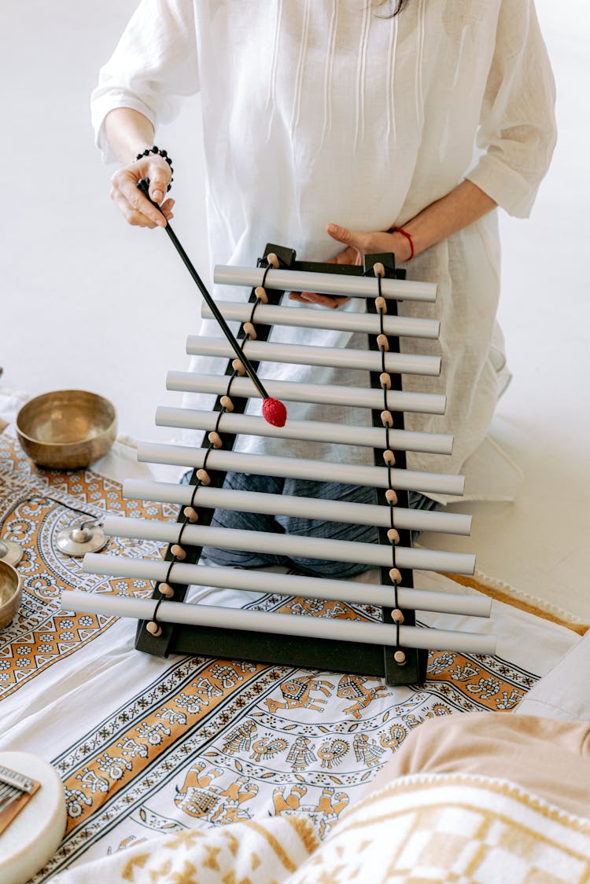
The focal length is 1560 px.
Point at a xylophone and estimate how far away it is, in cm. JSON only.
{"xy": [385, 474], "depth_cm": 185.1}
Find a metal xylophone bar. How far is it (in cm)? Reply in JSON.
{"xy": [279, 625], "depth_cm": 183.7}
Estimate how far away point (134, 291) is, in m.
2.80
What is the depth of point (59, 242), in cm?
295.2
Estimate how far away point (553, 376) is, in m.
2.60
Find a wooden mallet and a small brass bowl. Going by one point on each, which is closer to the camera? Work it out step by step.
Wooden mallet: at (268, 404), depth ≈ 180.5 cm
Small brass bowl: at (66, 429), depth ≈ 232.7 cm
Compare the depths: 180.5 < 232.7
Closer: wooden mallet
